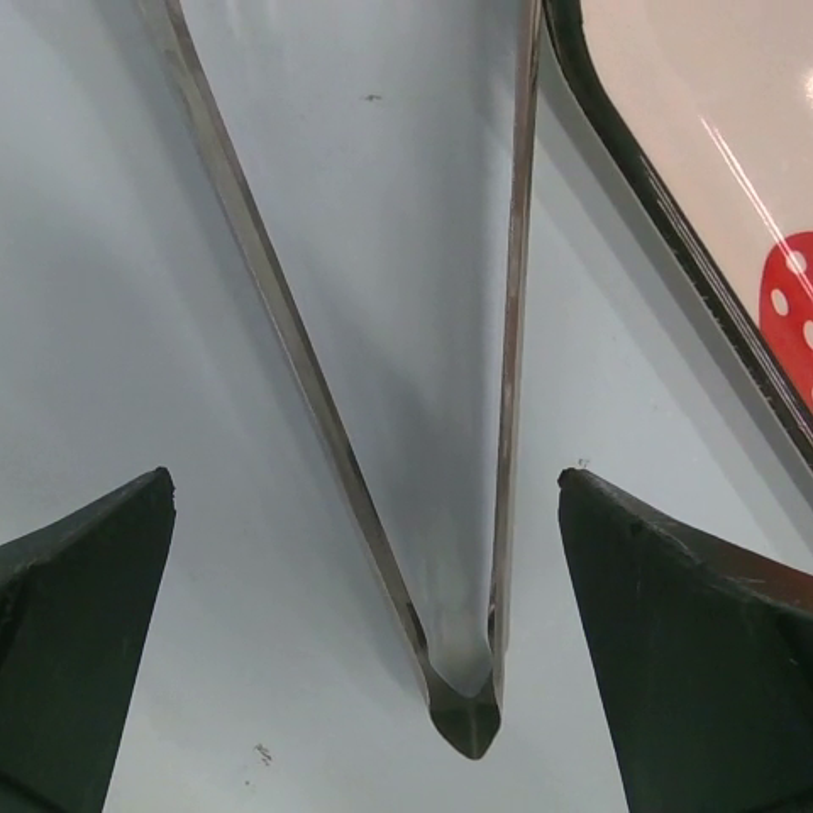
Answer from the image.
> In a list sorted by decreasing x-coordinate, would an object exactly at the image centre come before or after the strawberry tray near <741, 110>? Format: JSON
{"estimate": "after"}
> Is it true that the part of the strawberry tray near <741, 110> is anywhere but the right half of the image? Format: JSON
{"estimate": "no"}
